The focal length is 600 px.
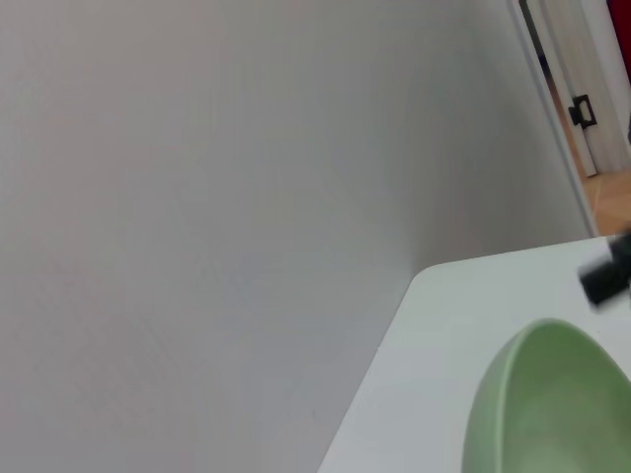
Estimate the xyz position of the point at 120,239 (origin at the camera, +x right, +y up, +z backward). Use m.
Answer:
(-0.134, -0.001, -0.431)

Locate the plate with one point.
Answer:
(552,408)

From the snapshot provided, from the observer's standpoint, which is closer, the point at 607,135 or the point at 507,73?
the point at 507,73

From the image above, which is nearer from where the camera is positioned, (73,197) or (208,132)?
(73,197)

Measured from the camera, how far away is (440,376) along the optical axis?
60.5 centimetres

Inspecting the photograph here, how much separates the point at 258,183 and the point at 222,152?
5.3 centimetres

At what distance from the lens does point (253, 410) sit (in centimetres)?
52.0

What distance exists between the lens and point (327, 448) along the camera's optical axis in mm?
593

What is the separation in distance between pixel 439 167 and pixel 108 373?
0.69 meters

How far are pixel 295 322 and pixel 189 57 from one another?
0.862ft

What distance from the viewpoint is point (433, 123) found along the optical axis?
0.97m

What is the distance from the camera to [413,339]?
0.69 m

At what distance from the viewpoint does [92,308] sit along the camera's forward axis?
1.326 feet

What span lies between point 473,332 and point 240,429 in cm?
27.7

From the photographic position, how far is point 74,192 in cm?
40.4

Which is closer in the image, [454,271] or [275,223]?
[275,223]

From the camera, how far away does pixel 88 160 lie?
16.40 inches

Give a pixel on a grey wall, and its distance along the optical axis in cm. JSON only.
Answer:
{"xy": [198, 197], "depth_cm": 50.1}

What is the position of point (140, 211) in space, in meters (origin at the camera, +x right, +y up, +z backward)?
(-0.125, 0.021, -0.448)
